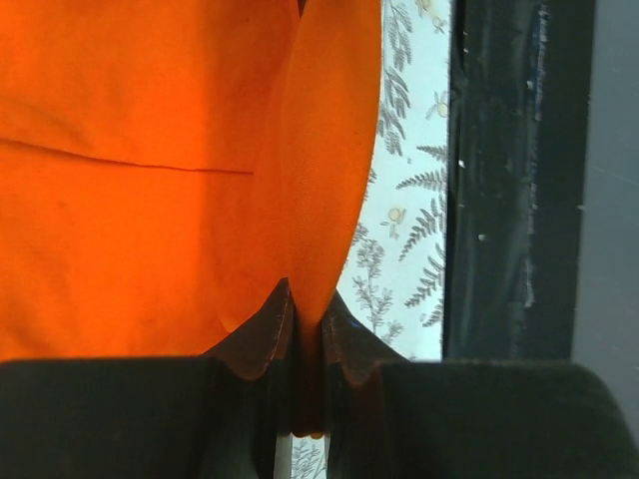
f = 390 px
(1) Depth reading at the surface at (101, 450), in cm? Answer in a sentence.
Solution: Its depth is about 2.9cm.
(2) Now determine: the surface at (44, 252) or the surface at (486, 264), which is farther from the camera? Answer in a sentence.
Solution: The surface at (486, 264) is the more distant one.
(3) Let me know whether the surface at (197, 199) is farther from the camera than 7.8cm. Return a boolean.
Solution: True
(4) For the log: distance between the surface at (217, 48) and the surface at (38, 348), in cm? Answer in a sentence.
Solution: It's about 14.9cm.
